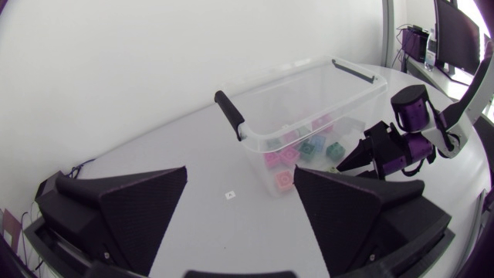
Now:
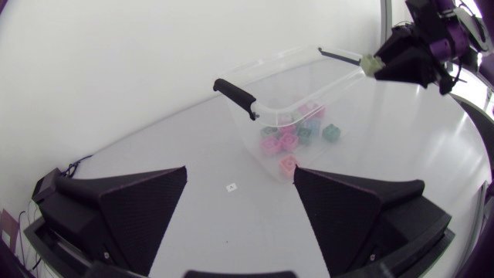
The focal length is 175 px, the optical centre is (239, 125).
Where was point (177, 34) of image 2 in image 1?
[178, 40]
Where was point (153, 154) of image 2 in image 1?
[154, 159]
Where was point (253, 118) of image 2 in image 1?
moved
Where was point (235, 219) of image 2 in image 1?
[233, 226]
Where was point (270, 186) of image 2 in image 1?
[267, 195]
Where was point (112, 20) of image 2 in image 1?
[112, 27]
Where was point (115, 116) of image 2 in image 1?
[117, 122]
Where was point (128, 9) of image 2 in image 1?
[128, 16]
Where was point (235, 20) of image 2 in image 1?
[235, 26]
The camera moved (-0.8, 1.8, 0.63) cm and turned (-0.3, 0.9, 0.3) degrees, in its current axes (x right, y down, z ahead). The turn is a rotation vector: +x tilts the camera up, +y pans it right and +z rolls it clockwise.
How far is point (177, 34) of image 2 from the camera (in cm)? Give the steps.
Match in image 1: (178, 40)
Lens distortion: too large to triangulate
Estimated depth ≈ 46.9 cm
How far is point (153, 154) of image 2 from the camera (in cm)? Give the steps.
Match in image 1: (154, 159)
Lens distortion: too large to triangulate
Estimated depth ≈ 44.6 cm
